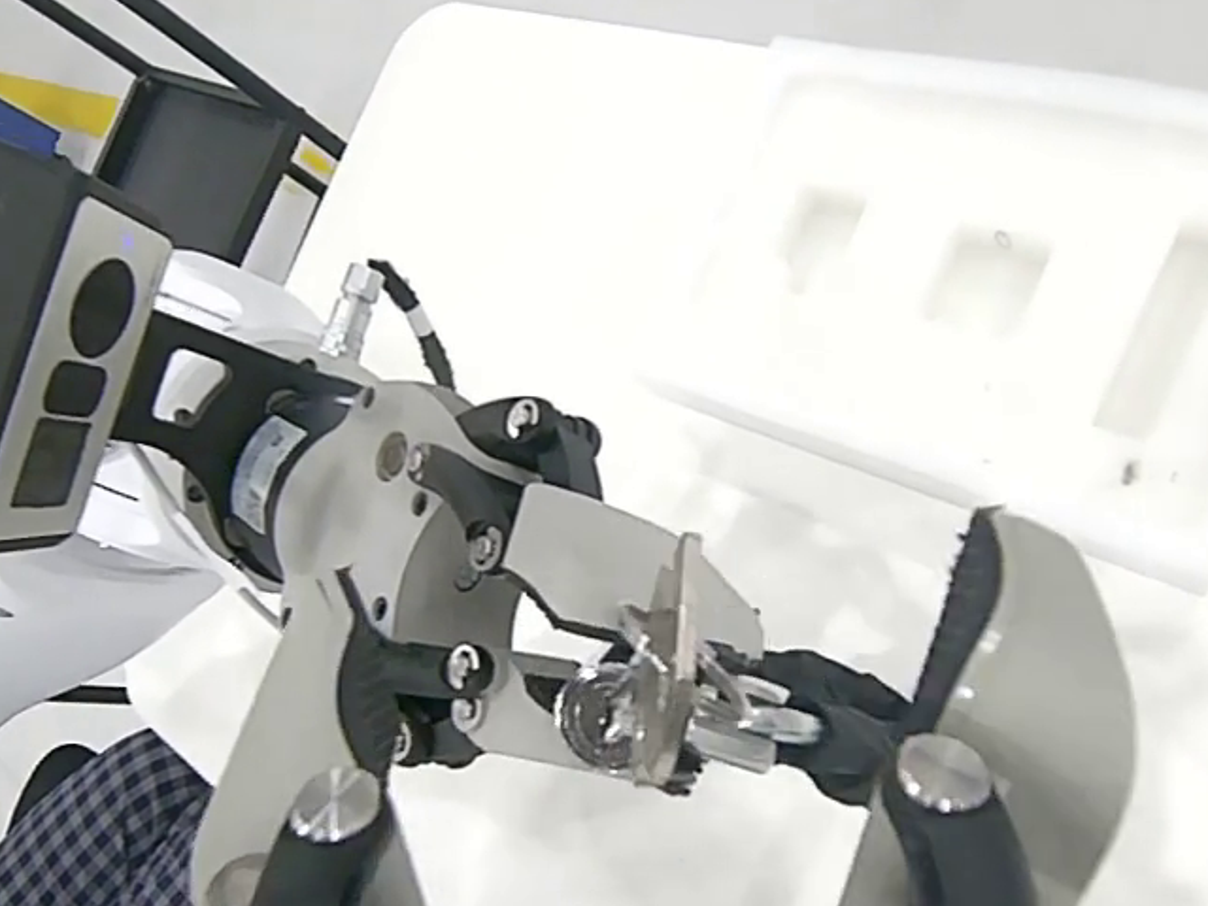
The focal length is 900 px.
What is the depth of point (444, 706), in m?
0.194
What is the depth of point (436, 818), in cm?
55.7
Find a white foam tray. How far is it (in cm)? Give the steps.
Position in the image: (1048, 293)
Edges: (939, 494), (1093, 78)
Size in pixels = sqrt((1093 - 939)^2 + (494 - 78)^2) = 444 px
Actual size ≈ 20.9 cm
Depth = focal length * actual size / size in pixels = 900 * 20.9 / 444 = 42.4 cm
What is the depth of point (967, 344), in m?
0.427
